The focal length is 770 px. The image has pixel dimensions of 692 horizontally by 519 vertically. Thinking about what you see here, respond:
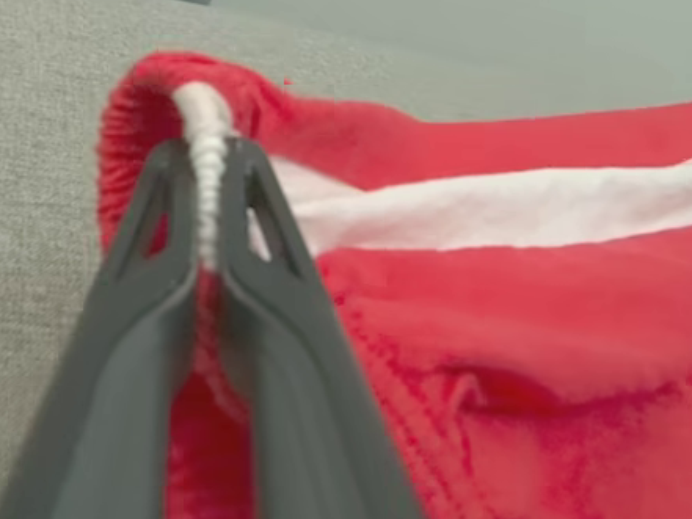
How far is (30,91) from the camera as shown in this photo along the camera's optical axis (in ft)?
0.654

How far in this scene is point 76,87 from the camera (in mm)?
210

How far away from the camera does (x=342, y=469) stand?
6.7 cm

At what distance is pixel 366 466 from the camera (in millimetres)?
67

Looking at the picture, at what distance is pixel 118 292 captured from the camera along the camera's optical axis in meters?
0.077

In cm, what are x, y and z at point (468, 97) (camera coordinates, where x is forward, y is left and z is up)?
(33.0, -5.1, 6.8)

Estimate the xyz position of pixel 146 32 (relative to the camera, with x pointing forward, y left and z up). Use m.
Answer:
(0.258, 0.069, 0.080)

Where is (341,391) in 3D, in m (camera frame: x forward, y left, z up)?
(0.073, 0.001, -0.011)

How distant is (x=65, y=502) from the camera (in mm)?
59

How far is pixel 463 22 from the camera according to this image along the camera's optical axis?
27.39 inches

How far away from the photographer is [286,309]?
79 mm

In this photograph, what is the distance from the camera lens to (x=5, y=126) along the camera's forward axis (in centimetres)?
18.5

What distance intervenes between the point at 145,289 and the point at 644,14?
0.779m
